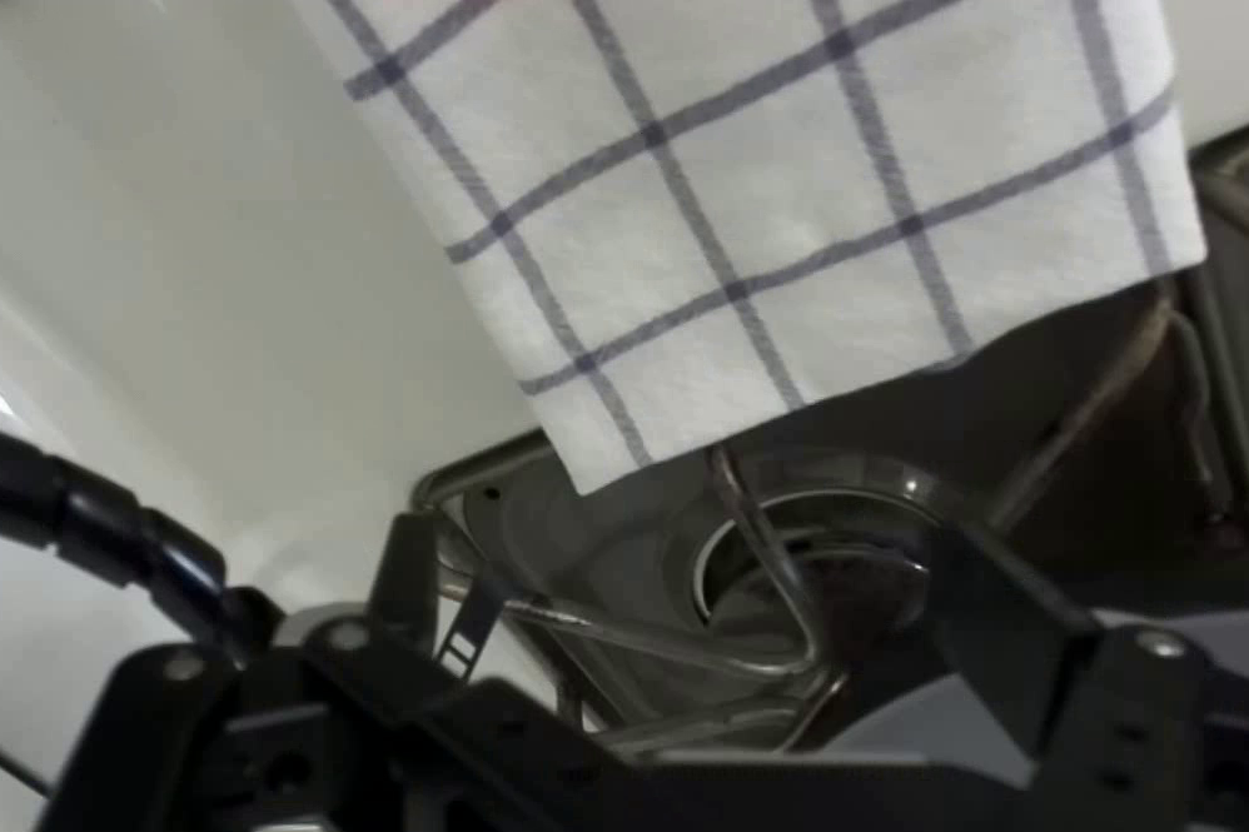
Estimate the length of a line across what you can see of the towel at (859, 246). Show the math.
Real size ≈ 15.4 cm
Edges: (442, 246), (1205, 246)
Apparent size = 1205 - 442 = 763 px
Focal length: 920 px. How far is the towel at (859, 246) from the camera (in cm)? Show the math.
Distance from the camera = focal length × real size / apparent size = 920 × 15.4 / 763 = 18.6 cm
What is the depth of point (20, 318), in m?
0.278
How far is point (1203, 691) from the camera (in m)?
0.106
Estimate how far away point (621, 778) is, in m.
0.083
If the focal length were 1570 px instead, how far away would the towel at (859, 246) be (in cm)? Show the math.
Distance from the camera = focal length × real size / apparent size = 1570 × 15.4 / 763 = 31.7 cm
